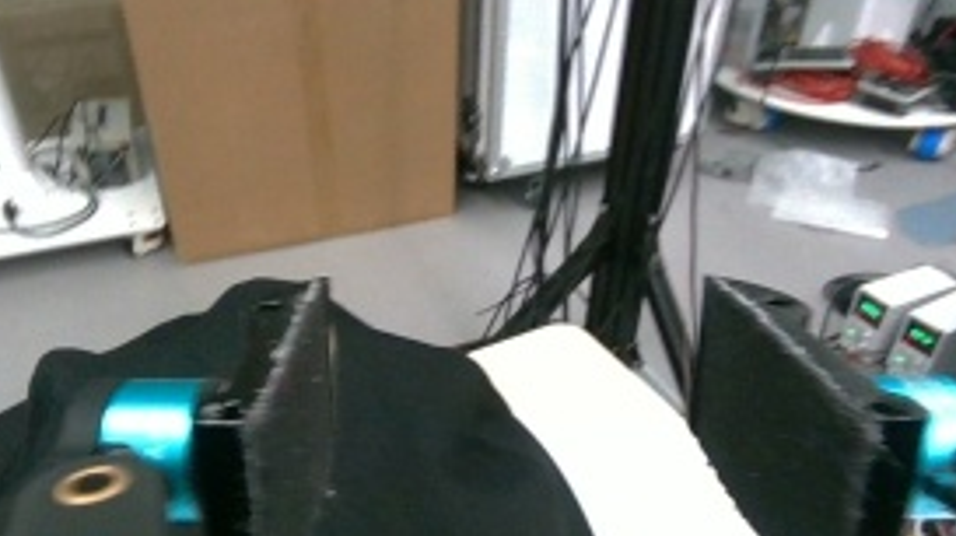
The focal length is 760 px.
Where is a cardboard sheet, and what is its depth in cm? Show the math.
Pixel: (281, 50)
Opposite edges: (134, 70), (456, 70)
Span in the image = 456 - 134 = 322 px
Physical span: about 74.1 cm
Depth = focal length * physical span / span in the image = 760 * 74.1 / 322 = 174.9 cm
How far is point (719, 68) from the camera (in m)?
2.705
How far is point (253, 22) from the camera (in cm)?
166.1
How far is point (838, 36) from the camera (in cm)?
260.1
